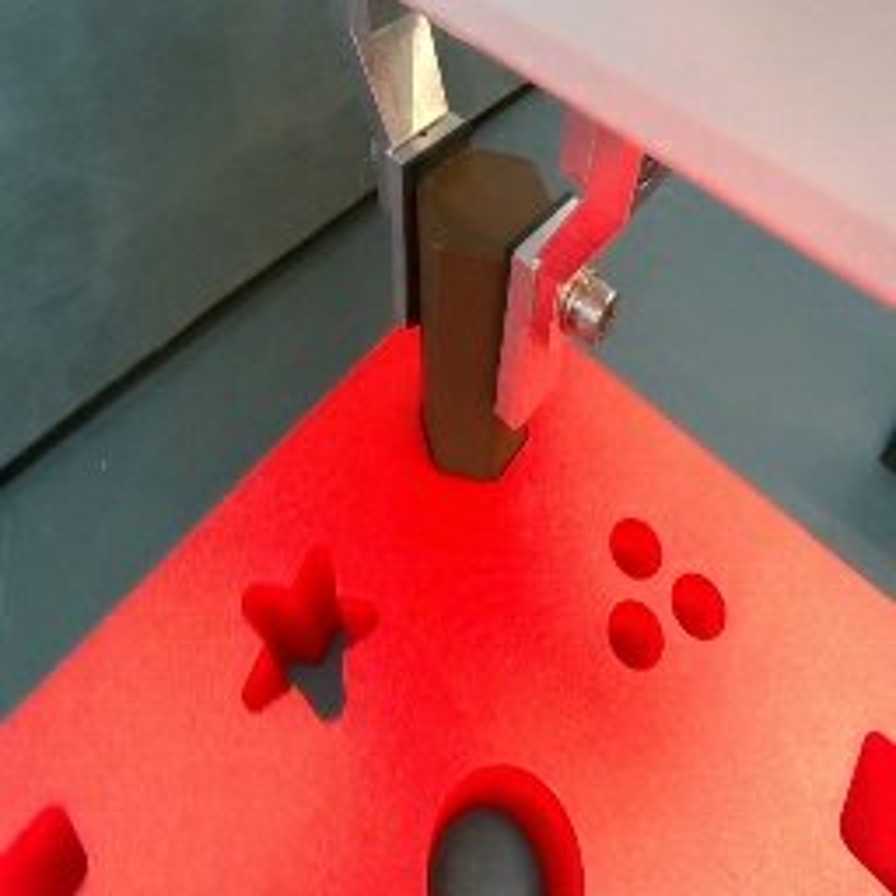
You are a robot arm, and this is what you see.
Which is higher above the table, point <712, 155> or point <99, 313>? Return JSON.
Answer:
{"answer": "point <712, 155>"}
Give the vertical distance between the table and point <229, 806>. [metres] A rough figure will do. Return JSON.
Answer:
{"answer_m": 0.05}
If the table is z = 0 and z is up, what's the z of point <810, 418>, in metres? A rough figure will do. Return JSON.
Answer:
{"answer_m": 0.00}
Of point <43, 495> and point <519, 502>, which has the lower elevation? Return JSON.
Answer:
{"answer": "point <43, 495>"}
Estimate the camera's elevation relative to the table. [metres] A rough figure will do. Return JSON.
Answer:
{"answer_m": 0.20}
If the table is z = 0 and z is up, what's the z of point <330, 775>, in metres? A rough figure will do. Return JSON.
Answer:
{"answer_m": 0.05}
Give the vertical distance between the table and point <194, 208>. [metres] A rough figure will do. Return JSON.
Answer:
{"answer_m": 0.03}
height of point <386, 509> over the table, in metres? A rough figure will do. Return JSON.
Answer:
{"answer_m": 0.05}
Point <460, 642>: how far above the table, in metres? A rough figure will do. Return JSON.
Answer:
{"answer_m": 0.05}
